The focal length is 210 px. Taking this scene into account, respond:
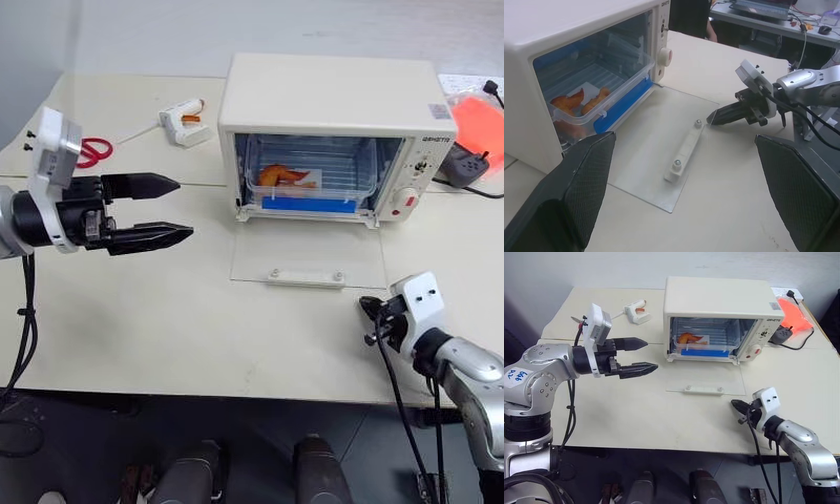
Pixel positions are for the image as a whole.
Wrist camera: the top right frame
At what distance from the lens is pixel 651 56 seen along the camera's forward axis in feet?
1.259

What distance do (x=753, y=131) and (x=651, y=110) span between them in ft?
0.608

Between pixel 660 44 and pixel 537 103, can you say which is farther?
pixel 660 44

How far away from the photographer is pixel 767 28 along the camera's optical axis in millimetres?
1120

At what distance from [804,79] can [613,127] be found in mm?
310

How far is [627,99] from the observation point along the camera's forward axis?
337 millimetres

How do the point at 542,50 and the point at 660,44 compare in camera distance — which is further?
the point at 660,44

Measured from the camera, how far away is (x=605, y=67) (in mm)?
421

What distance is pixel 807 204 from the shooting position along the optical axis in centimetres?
6.5

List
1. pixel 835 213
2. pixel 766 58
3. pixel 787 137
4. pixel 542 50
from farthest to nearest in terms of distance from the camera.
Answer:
pixel 766 58, pixel 787 137, pixel 542 50, pixel 835 213

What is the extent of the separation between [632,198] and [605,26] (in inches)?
7.98

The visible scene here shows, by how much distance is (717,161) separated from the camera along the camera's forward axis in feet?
1.014

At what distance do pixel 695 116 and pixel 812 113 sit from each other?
20.4 centimetres

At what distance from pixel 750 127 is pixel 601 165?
1.092 feet

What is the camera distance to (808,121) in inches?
14.34

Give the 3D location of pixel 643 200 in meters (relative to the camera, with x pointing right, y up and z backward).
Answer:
(-0.035, -0.092, -0.256)

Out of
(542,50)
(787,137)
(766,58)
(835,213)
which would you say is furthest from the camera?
(766,58)

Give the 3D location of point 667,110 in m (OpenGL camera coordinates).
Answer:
(-0.008, 0.030, -0.385)

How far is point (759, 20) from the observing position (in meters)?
1.189

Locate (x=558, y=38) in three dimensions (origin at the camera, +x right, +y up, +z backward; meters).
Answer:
(-0.097, 0.076, -0.175)

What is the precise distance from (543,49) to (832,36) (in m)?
1.294

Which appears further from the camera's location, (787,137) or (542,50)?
(787,137)

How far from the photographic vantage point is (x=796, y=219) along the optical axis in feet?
0.230
